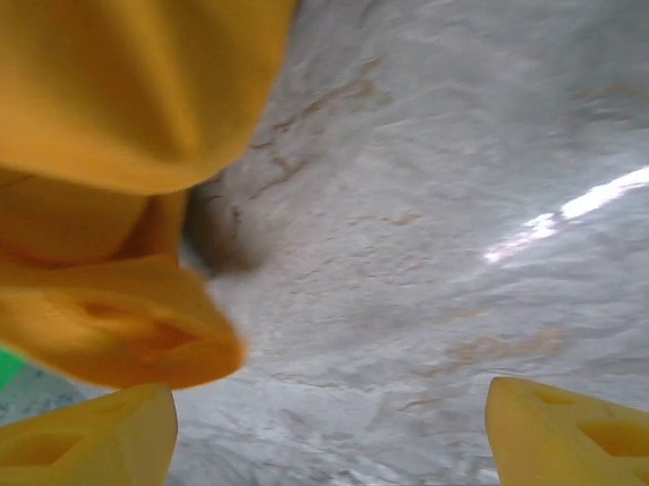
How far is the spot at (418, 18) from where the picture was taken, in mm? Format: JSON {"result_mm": 116}
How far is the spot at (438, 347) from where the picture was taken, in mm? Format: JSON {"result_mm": 193}
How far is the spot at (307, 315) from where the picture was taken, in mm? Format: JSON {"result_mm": 230}
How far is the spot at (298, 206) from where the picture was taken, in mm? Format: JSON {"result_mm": 184}
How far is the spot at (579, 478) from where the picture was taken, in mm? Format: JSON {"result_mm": 62}
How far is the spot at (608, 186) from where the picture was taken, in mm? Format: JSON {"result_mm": 117}
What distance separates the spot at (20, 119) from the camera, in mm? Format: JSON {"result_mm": 103}
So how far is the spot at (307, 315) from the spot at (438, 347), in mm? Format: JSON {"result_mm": 70}
